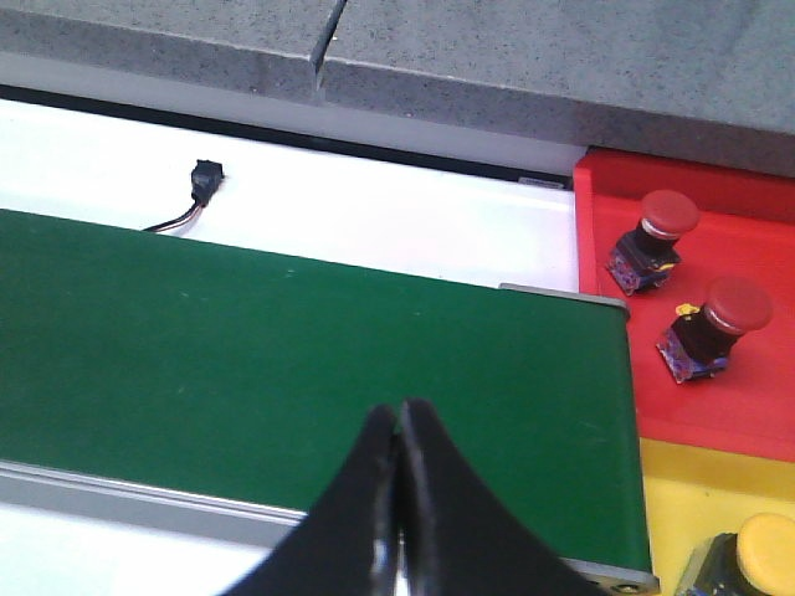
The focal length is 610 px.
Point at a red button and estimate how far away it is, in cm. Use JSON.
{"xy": [668, 210], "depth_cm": 40.9}
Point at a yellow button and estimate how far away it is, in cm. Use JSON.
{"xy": [765, 539], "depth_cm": 28.4}
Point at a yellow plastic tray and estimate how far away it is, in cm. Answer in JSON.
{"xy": [702, 491], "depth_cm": 37.1}
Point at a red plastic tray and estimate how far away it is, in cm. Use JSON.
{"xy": [740, 410], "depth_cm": 40.6}
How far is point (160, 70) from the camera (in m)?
0.490
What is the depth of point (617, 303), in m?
0.366
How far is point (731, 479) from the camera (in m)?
0.366
